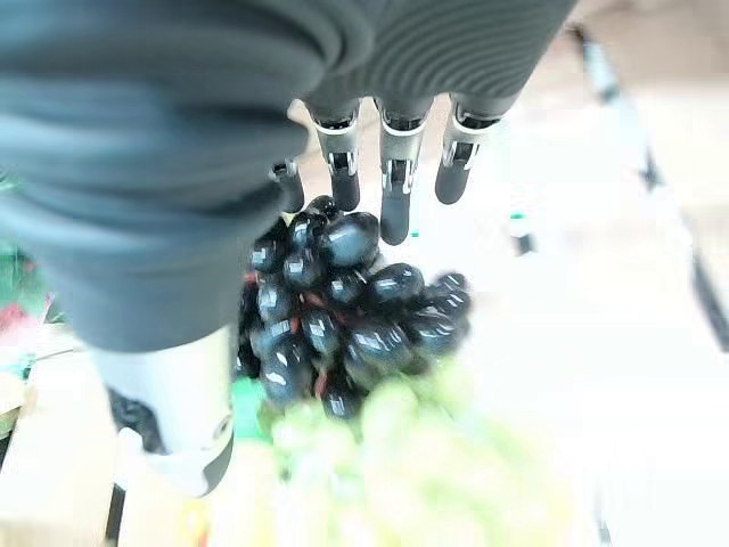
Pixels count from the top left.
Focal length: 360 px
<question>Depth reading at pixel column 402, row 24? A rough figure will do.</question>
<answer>68 millimetres.</answer>
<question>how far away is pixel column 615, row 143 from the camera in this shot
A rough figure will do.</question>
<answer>471 millimetres.</answer>
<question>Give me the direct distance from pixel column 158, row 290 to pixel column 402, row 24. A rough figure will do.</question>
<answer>67 millimetres.</answer>
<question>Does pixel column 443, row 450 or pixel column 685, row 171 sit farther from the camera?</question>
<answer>Pixel column 685, row 171.</answer>
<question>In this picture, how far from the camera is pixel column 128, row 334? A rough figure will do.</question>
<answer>73 millimetres.</answer>
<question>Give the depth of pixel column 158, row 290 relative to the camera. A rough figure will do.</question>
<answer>67 millimetres.</answer>
